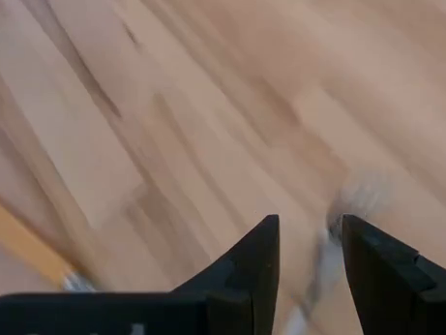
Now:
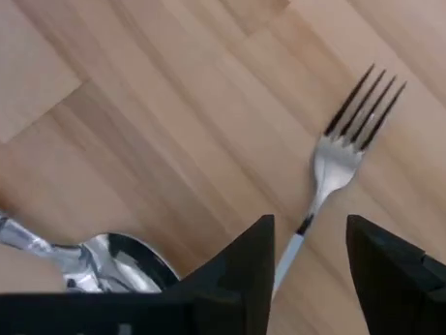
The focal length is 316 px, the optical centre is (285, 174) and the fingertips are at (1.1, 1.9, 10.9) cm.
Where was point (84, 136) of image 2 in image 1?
[147, 225]
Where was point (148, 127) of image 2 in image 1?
[192, 220]
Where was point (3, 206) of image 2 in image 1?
[88, 275]
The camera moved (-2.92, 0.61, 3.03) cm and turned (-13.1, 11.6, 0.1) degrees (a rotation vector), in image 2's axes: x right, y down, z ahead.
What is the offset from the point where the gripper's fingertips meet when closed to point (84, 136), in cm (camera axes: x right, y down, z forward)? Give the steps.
Same point in image 1: (147, 225)
Lens distortion: small
Without the rotation = (147, 225) rotated by (13.1, -11.6, -0.1) degrees = (64, 154)
Parallax in x = 64 - 84 = -20 px
Pixels from centre = 64 - 285 = -221 px
Depth = (focal length * move right - pixels from centre * move ahead) / parallax = (316 * (-2.92) - (-221) * 3.03) / (-20) = (-922.72 - (-669.63)) / (-20) = -253.09 / (-20) = 12.7 cm
Right of the camera = (x - centre x) * depth / focal length = (84 - 285) * 12.7 / 316 = -8.1 cm
Down from the camera = (y - centre y) * depth / focal length = (136 - 174) * 12.7 / 316 = -1.5 cm
From the fingertips = (right, down, depth) - fingertips = (-8.1, -1.5, 12.7) - (1.1, 1.9, 10.9) = (-9.2, -3.4, 1.8) cm
Would closing now pinch that exact spot? no
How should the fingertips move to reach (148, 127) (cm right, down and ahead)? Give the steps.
Same point in image 1: (192, 220)
Lens distortion: small
Without the rotation = (192, 220) rotated by (13.1, -11.6, -0.1) degrees = (118, 148)
Parallax in x = 118 - 148 = -30 px
Pixels from centre = 118 - 285 = -167 px
Depth = (focal length * move right - pixels from centre * move ahead) / parallax = (316 * (-2.92) - (-167) * 3.03) / (-30) = (-922.72 - (-506.01)) / (-30) = -416.71 / (-30) = 13.9 cm
Right of the camera = (x - centre x) * depth / focal length = (148 - 285) * 13.9 / 316 = -6.0 cm
Down from the camera = (y - centre y) * depth / focal length = (127 - 174) * 13.9 / 316 = -2.1 cm
From the fingertips = (right, down, depth) - fingertips = (-6.0, -2.1, 13.9) - (1.1, 1.9, 10.9) = (-7.1, -4.0, 3.0) cm
Would closing now pinch that exact spot? no
